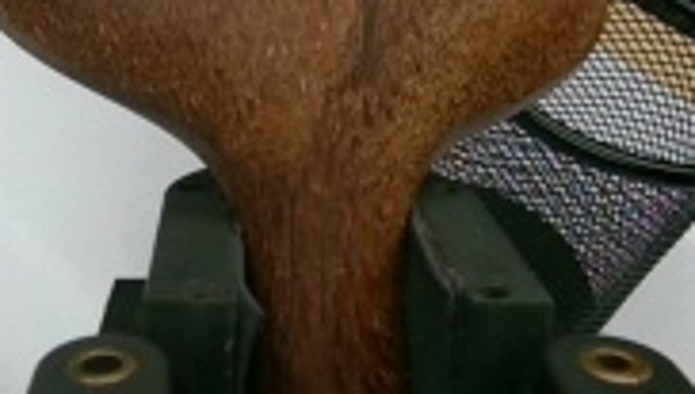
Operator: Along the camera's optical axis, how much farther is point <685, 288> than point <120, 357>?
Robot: Around 23.9 cm.
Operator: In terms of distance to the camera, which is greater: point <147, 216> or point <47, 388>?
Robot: Point <147, 216>.
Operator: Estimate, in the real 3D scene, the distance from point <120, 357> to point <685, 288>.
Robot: Around 27.5 cm.
